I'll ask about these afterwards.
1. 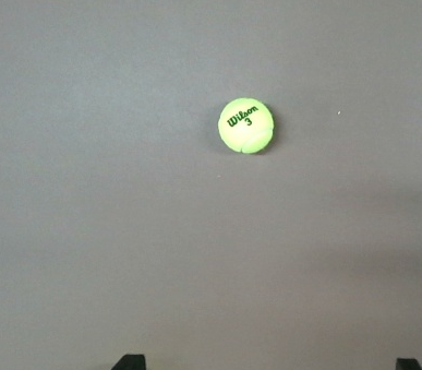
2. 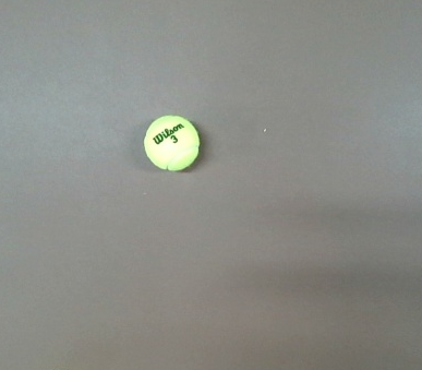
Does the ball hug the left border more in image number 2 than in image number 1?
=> yes
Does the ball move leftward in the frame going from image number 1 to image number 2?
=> yes
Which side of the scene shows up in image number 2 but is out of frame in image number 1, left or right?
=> right
